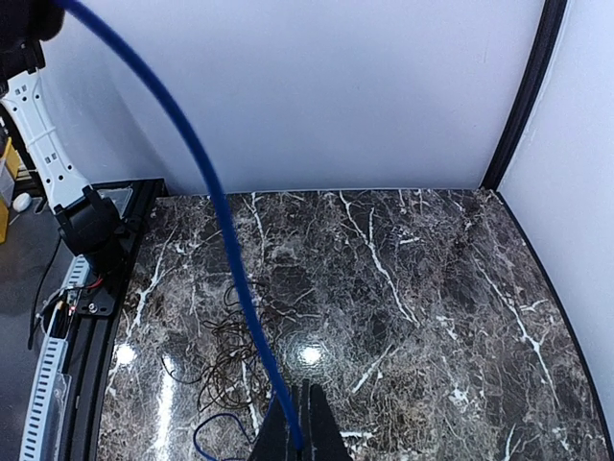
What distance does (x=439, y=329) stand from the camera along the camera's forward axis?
1.372ft

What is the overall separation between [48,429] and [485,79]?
894mm

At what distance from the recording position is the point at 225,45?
452 millimetres

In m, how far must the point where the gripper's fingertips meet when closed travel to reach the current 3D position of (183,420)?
0.326

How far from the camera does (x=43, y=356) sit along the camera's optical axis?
0.360 m

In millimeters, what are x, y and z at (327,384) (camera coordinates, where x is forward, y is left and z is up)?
(371, -36, -186)

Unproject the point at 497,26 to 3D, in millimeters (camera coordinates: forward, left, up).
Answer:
(420, -345, 354)

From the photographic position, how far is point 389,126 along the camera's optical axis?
22.76 inches

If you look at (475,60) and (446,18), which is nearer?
(446,18)

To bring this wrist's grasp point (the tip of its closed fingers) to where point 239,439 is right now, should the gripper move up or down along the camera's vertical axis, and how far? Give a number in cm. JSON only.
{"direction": "down", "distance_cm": 18.6}

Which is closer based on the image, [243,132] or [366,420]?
[366,420]

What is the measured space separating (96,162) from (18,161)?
0.350 meters

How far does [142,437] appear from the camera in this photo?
0.311m

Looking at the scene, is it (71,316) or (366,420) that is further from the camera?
(71,316)

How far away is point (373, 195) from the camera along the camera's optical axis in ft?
1.988

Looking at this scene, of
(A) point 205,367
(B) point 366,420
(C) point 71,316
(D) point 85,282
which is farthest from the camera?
(D) point 85,282

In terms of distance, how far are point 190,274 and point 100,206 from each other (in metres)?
0.169

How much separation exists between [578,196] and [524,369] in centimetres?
30.0

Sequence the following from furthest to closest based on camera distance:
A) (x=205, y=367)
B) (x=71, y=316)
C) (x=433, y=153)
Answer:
1. (x=433, y=153)
2. (x=71, y=316)
3. (x=205, y=367)

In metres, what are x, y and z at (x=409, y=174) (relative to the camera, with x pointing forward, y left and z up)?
(0.665, -0.236, 0.121)

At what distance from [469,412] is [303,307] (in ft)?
0.879

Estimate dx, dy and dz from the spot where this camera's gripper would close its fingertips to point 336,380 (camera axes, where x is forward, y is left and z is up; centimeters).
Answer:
(28.1, -4.7, -13.2)

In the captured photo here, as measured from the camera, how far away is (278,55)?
18.52 inches

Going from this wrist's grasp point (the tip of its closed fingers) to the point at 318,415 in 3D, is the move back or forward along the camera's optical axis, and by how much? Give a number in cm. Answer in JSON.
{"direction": "back", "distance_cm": 2.0}

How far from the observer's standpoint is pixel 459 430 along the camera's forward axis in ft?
1.052

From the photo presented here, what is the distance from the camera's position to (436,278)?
18.83 inches

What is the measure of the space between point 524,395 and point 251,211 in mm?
524
